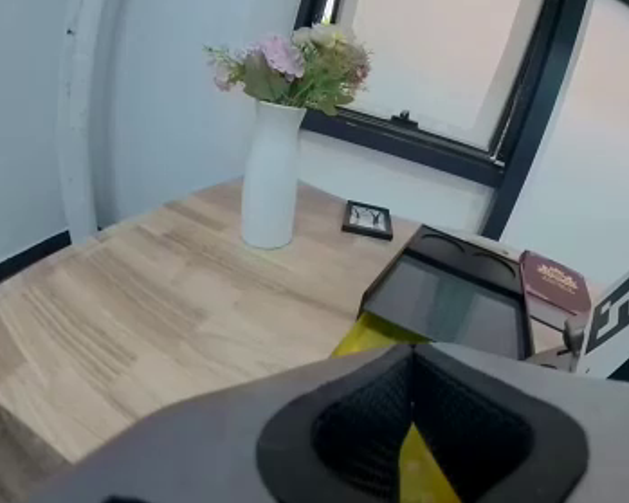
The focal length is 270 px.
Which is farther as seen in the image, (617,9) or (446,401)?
(617,9)

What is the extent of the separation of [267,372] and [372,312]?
12.9cm

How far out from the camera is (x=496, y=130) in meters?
0.827

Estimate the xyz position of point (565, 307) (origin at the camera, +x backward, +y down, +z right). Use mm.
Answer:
(-343, 117, 421)

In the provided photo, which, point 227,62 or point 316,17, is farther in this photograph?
point 316,17

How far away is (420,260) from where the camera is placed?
0.394 metres

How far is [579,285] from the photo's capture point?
39.9 cm

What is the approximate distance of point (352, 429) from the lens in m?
0.071

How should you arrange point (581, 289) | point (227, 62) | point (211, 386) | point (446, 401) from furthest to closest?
point (581, 289)
point (227, 62)
point (211, 386)
point (446, 401)

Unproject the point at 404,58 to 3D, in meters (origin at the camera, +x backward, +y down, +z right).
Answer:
(-0.873, -0.764, 0.311)

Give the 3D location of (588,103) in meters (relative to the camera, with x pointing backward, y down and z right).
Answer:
(-0.553, -0.525, 0.944)

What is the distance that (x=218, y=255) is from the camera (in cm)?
45.6

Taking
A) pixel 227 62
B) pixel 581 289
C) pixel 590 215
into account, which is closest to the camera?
pixel 227 62

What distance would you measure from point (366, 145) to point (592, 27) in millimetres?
990

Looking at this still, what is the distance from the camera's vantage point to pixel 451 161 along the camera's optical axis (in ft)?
2.727

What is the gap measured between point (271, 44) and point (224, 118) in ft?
1.889

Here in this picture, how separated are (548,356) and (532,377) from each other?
177 millimetres

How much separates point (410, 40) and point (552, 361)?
1.146 m

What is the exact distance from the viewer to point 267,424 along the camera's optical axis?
6.1 centimetres

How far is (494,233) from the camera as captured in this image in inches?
33.51

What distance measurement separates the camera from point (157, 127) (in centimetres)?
100.8

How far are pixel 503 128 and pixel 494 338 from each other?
2.963 ft

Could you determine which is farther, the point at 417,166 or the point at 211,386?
the point at 417,166
